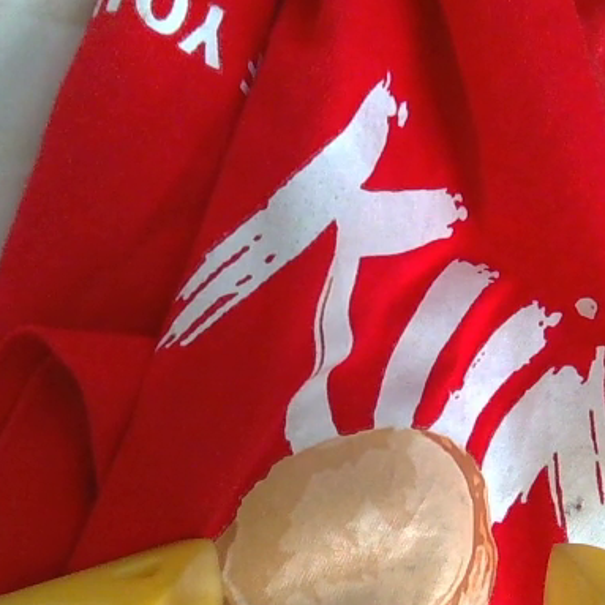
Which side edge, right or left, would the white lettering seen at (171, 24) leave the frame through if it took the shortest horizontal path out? left
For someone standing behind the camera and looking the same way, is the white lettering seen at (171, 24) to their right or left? left
